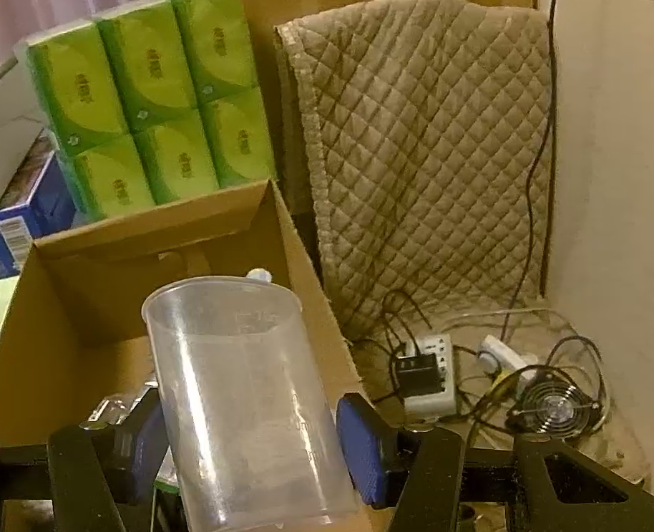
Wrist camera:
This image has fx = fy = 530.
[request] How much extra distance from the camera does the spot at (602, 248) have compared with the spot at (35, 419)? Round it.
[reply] 42 cm
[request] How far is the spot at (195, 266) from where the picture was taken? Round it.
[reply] 45 cm
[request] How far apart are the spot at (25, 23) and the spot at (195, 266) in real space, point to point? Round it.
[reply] 130 cm
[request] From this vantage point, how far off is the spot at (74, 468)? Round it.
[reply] 8 cm
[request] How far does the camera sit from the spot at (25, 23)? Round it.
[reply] 125 cm
